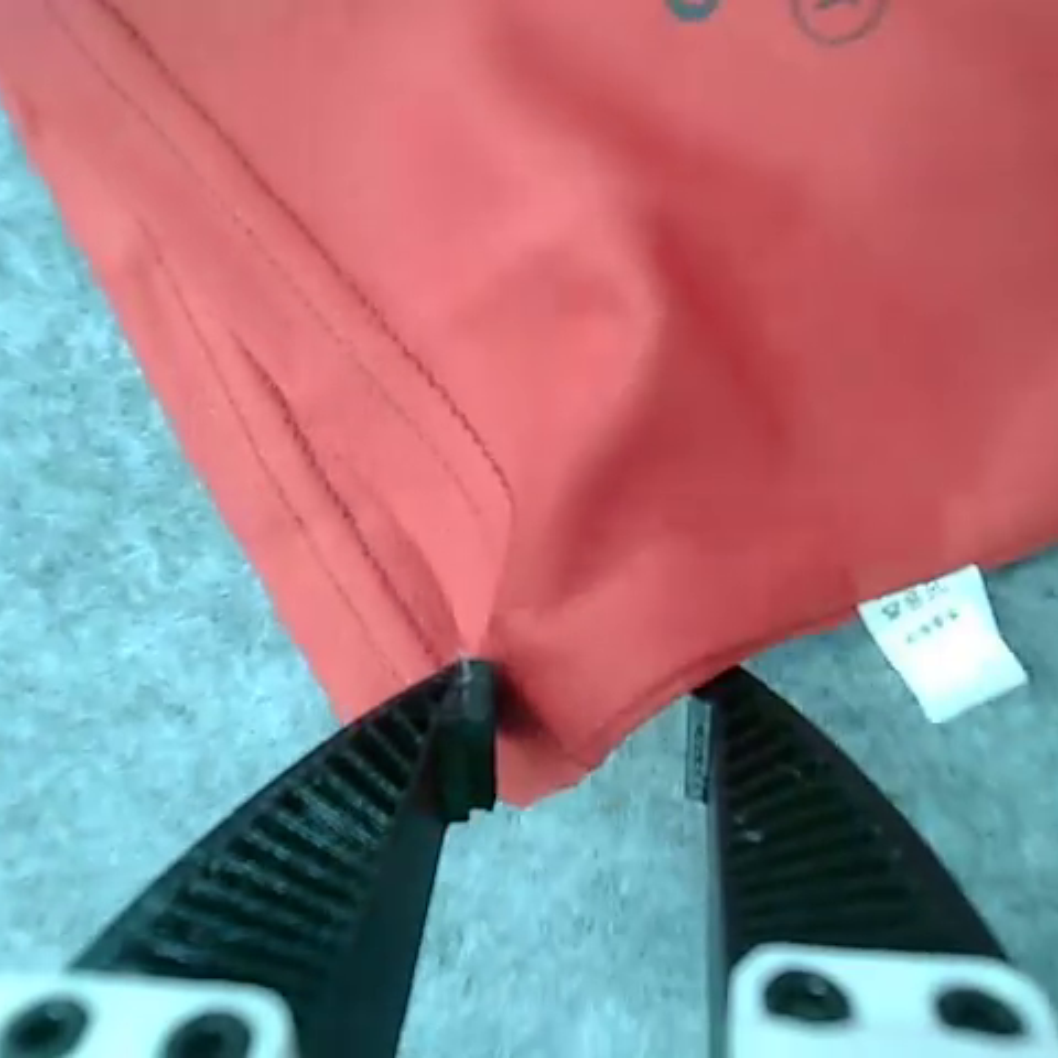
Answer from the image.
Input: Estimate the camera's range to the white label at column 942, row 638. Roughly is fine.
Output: 0.14 m
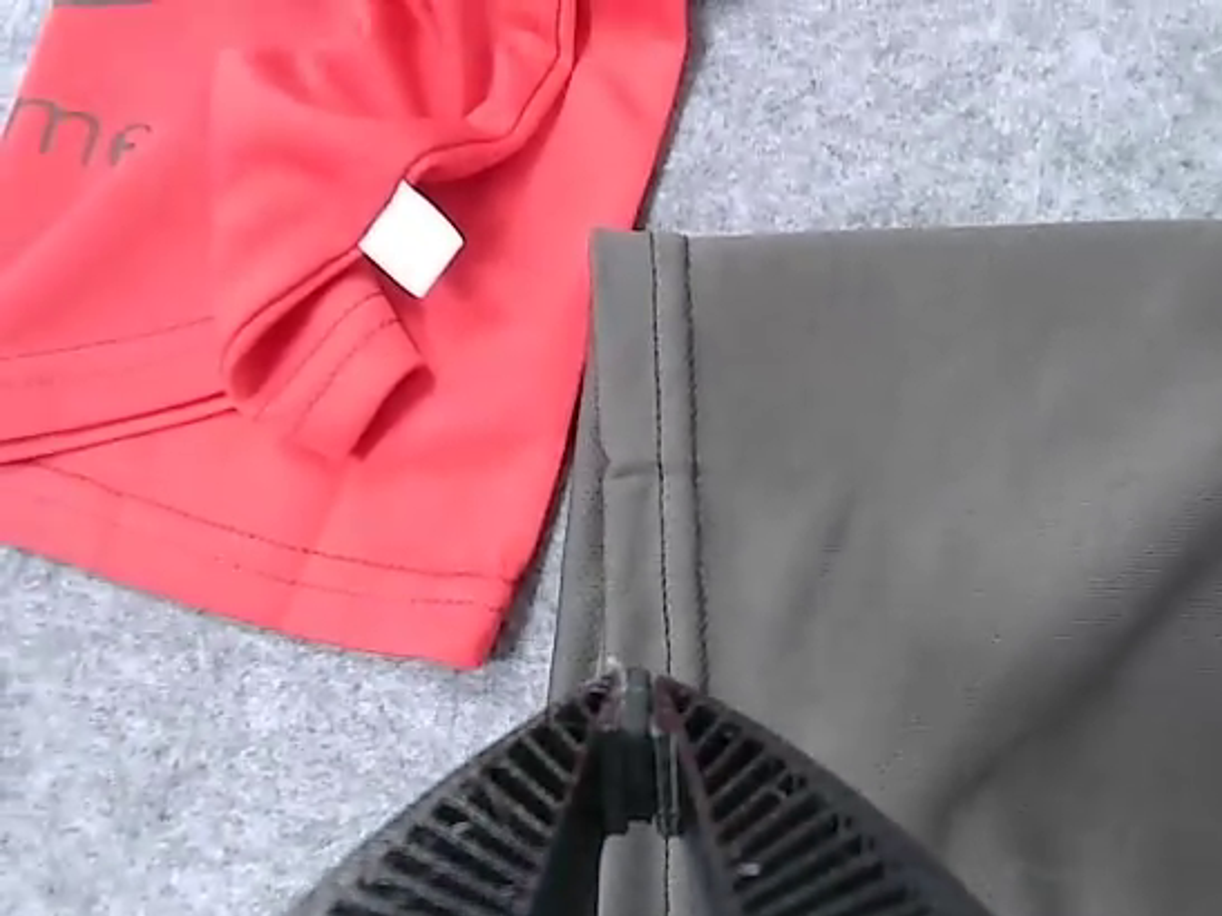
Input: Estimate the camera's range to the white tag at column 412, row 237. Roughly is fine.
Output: 0.20 m
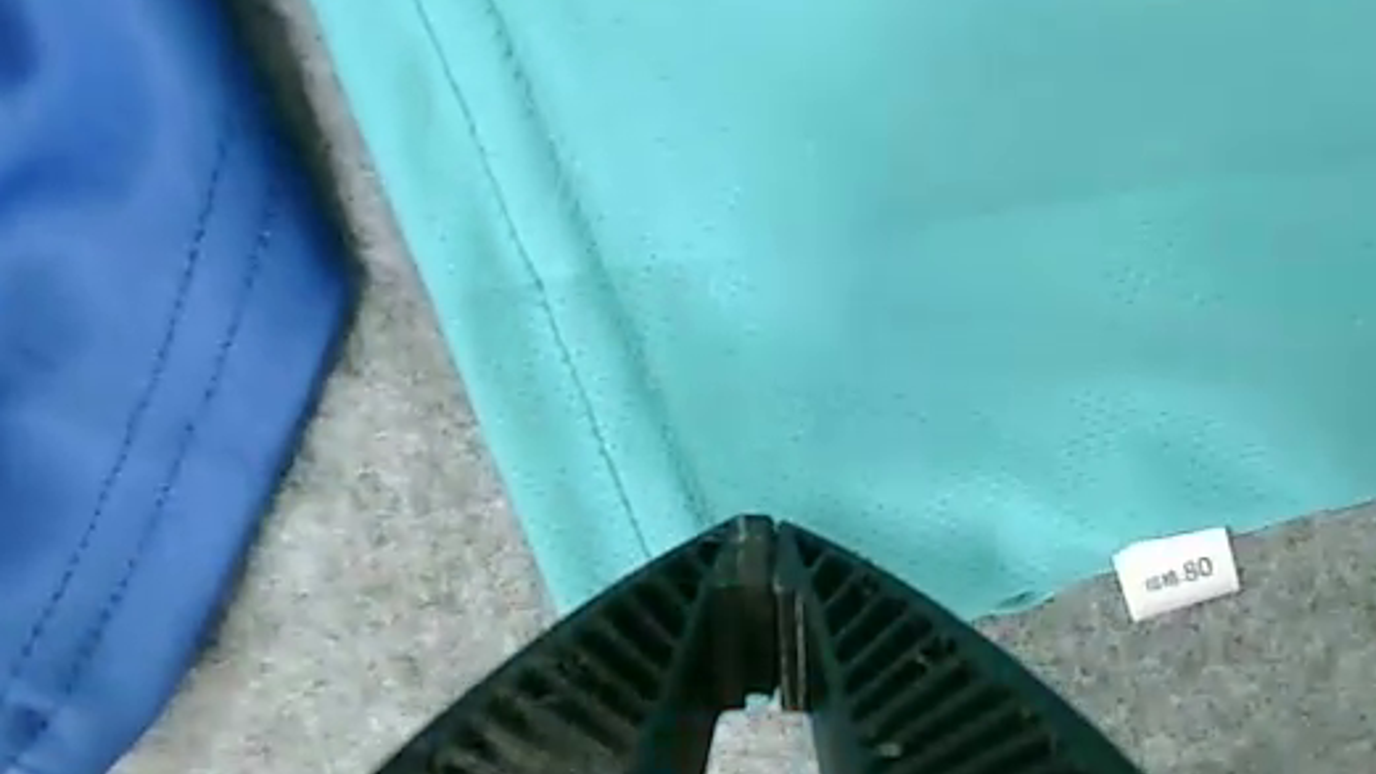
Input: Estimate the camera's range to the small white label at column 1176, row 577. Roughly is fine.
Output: 0.16 m
